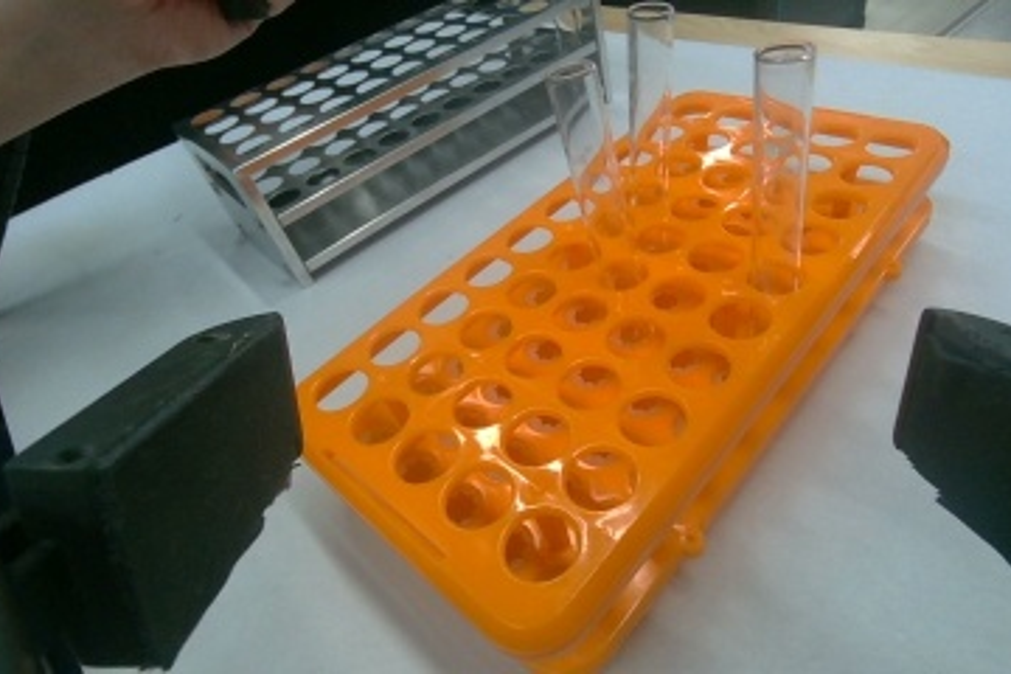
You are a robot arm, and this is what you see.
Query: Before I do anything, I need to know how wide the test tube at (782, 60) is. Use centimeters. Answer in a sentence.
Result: From the image, the width of the test tube at (782, 60) is estimated at 1.3 centimeters.
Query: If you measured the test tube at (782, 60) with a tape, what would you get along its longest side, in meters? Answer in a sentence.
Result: Taking its longest dimension, the test tube at (782, 60) measures about 0.070 meters.
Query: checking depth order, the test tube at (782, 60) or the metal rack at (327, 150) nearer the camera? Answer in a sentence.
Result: In the comparison between the test tube at (782, 60) and the metal rack at (327, 150), the closer to the camera is the test tube.
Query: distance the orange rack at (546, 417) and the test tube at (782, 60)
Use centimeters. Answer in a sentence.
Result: As the crow flies, the orange rack at (546, 417) to the test tube at (782, 60) is 11.3 centimeters.
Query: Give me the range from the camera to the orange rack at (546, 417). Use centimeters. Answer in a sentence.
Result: From the viewpoint of this photo, the orange rack at (546, 417) is 17.4 centimeters away.
